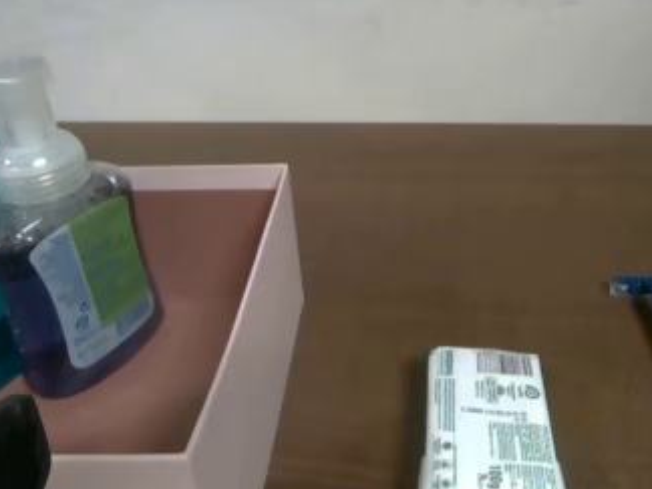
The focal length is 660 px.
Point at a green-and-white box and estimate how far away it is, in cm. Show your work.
Pixel: (492, 483)
Edges: (428, 443), (554, 454)
Size in pixels = √((554 − 428)² + (454 − 443)²) = 126 px
Actual size ≈ 5.0 cm
Depth = focal length × actual size / size in pixels = 660 × 5.0 / 126 = 26.2 cm
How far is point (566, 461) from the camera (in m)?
0.289
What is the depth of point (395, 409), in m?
0.320
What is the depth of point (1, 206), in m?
0.299
